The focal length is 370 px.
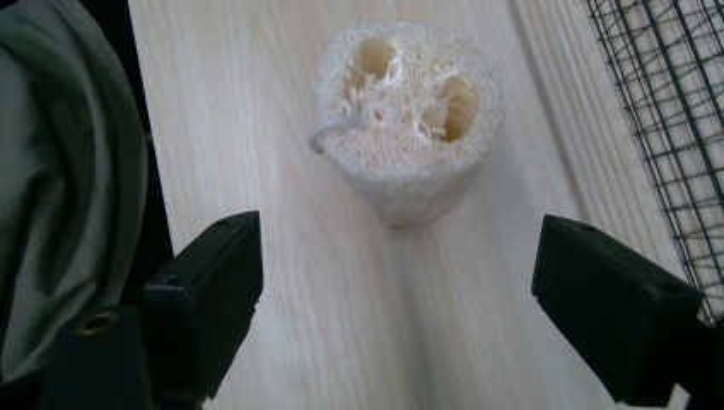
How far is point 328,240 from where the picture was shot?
0.19 m

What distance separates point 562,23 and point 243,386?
251mm

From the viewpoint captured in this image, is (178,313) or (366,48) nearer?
(178,313)

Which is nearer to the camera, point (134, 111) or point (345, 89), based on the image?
point (345, 89)

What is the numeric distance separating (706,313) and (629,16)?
0.500ft

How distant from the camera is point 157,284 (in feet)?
0.21

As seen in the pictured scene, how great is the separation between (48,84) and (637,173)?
1.280ft

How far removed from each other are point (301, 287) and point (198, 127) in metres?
0.11

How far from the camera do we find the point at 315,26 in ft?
0.68

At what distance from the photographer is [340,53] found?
0.374ft

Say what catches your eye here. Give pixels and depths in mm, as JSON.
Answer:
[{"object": "loofah", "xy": [407, 120], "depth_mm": 110}]

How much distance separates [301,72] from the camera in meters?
0.20

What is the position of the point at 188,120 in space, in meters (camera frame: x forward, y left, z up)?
(0.207, 0.096, 0.048)

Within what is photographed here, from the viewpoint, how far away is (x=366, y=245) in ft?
0.62

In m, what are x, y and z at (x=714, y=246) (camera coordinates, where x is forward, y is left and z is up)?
(0.175, -0.168, -0.019)

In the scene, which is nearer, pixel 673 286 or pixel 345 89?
pixel 673 286

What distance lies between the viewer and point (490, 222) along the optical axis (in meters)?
0.19

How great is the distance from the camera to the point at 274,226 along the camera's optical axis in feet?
0.64
